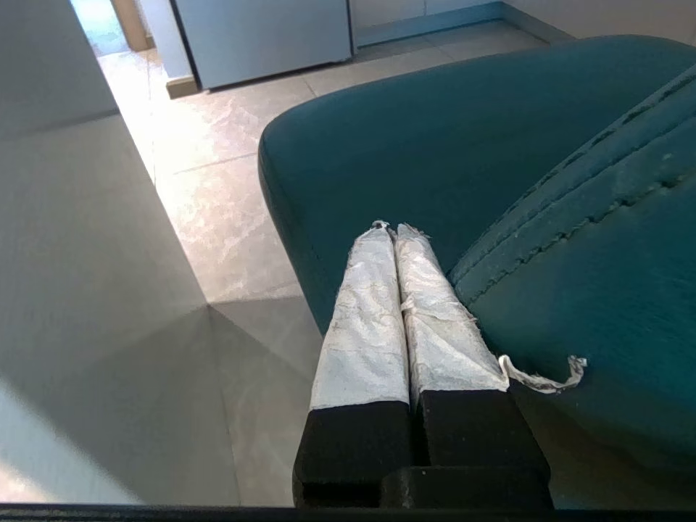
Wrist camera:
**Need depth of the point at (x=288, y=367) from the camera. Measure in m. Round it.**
roughly 0.94 m

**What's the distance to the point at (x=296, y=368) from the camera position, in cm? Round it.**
roughly 93 cm

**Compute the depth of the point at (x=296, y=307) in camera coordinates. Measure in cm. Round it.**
roughly 104 cm

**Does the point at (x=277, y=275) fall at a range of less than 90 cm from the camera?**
no

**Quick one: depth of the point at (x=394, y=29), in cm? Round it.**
roughly 204 cm

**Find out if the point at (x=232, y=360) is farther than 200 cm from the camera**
no

